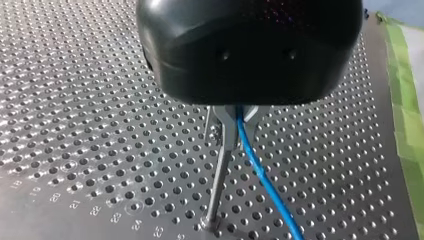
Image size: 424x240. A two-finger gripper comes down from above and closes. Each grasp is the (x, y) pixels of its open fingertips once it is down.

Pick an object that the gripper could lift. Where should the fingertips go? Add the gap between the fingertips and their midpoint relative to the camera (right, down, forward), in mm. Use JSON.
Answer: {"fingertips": [[200, 168], [240, 177]], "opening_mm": 30, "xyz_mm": [4, 33, 227]}

